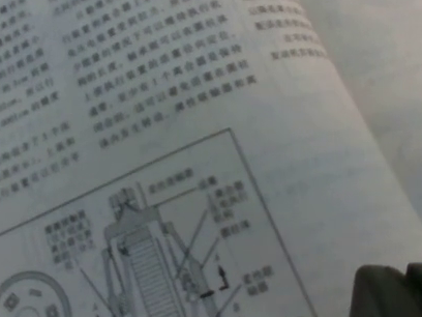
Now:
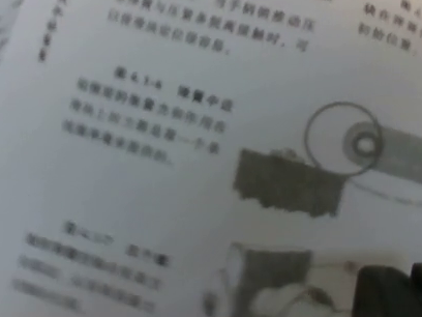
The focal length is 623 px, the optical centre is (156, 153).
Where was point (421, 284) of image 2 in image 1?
on the gripper
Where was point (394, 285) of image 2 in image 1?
on the gripper
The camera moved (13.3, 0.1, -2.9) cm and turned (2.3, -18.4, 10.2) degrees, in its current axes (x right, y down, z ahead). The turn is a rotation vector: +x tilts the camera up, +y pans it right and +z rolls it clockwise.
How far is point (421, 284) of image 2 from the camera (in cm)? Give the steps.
Match in image 1: it moves with the camera, so can't triangulate
Depth ≈ 10.1 cm
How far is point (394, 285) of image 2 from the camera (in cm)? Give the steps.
Match in image 1: it moves with the camera, so can't triangulate
Depth ≈ 10.0 cm
